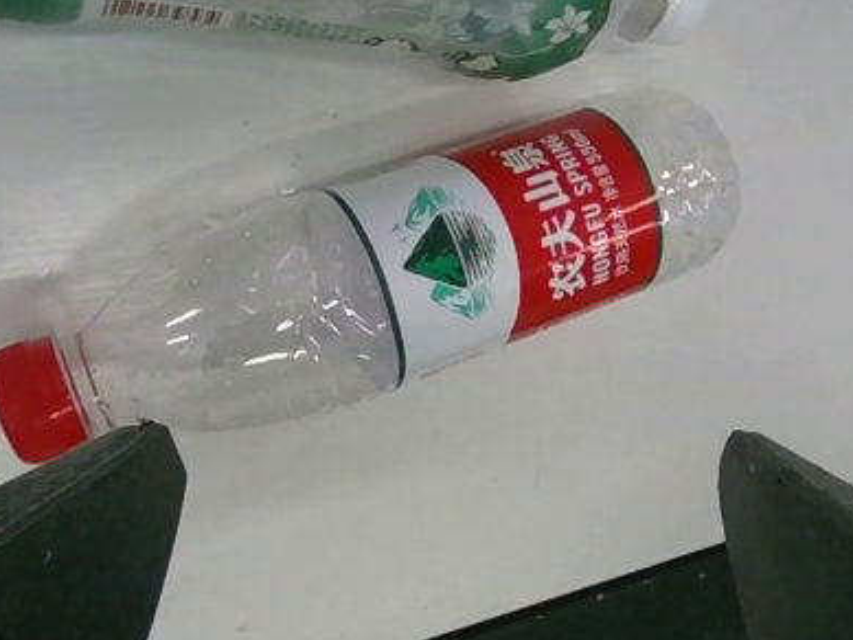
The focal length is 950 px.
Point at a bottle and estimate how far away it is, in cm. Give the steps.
Position in the image: (376, 275)
Edge pixels: (331, 187), (398, 387)
Size in the image = √((398 − 331)² + (387 − 187)²) = 211 px
Actual size ≈ 5.9 cm
Distance = focal length × actual size / size in the image = 950 × 5.9 / 211 = 26.6 cm
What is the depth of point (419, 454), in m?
0.350
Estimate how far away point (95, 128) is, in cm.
26.6
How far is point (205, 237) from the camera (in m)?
0.266
